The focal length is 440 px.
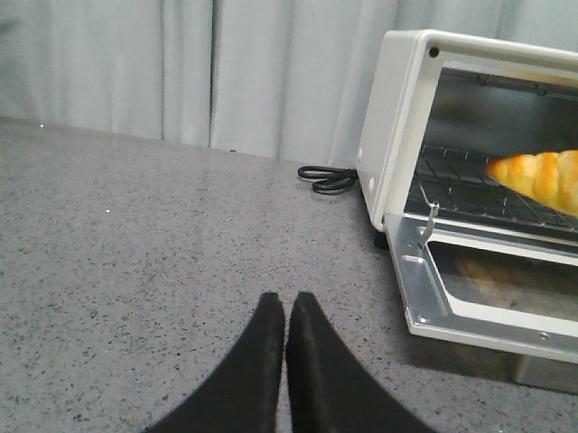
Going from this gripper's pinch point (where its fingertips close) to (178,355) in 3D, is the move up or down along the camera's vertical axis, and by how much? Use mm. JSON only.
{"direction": "down", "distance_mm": 59}

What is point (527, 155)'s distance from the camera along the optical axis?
40.3cm

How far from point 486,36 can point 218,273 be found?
0.528 metres

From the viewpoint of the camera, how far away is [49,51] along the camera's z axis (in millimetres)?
636

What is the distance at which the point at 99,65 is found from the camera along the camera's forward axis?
25.25 inches

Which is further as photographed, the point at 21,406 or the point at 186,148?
the point at 186,148

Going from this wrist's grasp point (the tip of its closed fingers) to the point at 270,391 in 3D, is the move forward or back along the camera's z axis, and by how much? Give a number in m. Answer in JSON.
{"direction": "back", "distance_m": 0.046}

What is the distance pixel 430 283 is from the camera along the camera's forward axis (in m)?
0.312

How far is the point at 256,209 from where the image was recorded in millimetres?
480

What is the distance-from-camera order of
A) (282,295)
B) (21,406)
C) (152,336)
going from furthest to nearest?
(282,295) > (152,336) > (21,406)

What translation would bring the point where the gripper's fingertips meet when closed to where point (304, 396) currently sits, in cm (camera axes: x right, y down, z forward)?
(0.3, -0.1, -4.3)

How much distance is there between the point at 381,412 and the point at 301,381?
0.062 feet

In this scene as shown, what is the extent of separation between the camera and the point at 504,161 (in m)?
0.413

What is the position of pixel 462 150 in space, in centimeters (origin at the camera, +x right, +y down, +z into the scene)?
(21.3, -5.9, 55.0)

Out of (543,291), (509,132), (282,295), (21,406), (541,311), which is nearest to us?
(21,406)

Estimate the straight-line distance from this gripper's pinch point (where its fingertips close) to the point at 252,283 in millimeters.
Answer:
233

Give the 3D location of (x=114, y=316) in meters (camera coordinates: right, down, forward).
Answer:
(-0.112, 0.076, 0.288)

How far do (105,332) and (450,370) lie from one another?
0.216 meters

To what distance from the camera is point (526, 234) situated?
41.5 centimetres

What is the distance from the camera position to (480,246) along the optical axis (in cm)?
38.2

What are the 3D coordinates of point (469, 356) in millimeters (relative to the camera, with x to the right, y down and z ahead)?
(120, 106, 300)

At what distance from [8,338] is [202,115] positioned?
0.450m

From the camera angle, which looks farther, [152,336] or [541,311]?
[541,311]

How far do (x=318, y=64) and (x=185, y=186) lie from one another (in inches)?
10.63

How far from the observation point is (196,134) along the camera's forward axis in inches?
26.30

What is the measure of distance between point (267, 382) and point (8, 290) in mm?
291

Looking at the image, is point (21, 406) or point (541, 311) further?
point (541, 311)
